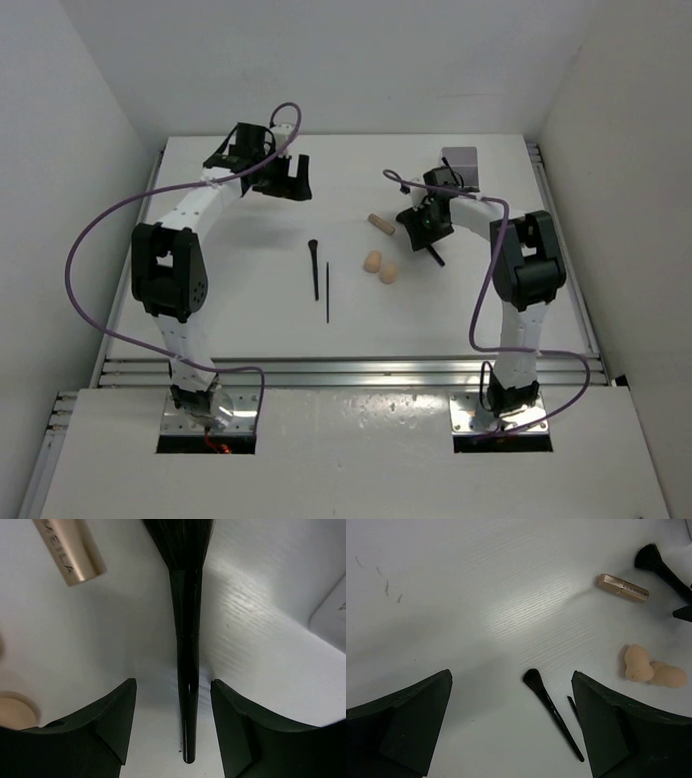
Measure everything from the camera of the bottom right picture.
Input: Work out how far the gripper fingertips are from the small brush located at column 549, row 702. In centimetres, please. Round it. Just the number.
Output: 17
